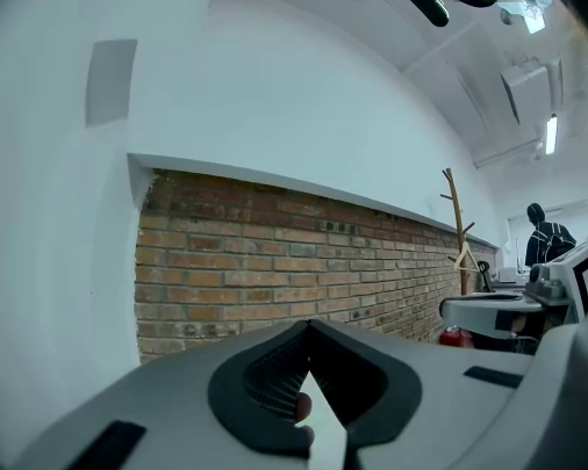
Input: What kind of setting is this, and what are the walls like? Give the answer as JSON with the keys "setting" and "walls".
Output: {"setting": "indoor room", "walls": "white with a section of exposed brick"}
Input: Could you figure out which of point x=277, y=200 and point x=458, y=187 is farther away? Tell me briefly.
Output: I'd go with point x=458, y=187.
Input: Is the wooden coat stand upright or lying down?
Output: Upright
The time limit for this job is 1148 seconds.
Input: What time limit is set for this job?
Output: 1148 seconds
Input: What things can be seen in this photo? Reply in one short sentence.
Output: There is a dark gripper, a brick and white wall, a wooden coat stand with a hanger, a black mannequin-like figure, some pale equipment and ceiling lights.
